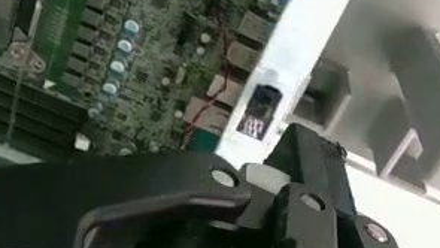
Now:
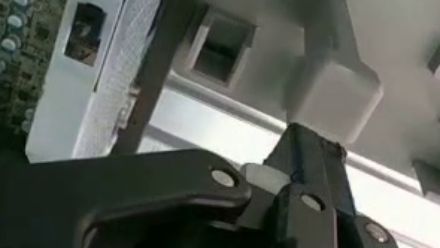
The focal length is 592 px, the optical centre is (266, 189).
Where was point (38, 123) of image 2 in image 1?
hidden
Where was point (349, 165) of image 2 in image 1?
[425, 199]
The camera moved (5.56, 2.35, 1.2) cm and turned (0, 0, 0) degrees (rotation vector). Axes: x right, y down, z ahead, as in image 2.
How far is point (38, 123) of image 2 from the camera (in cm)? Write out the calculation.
Match in image 1: hidden, so can't triangulate
Depth ≈ 20.4 cm
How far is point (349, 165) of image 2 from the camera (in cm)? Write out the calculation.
Match in image 1: (425, 199)
Lens distortion: small
Without the rotation = (425, 199) rotated by (0, 0, 0) degrees = (425, 199)
Shift in x = 425 - 349 = 76 px
Pixels from centre = 425 - 266 = 159 px
Depth = (focal length · move right - pixels from centre · move ahead) / shift = (592 · 5.56 - 159 · 1.2) / 76 = (3291.52 - 190.8) / 76 = 3100.72 / 76 = 40.8 cm
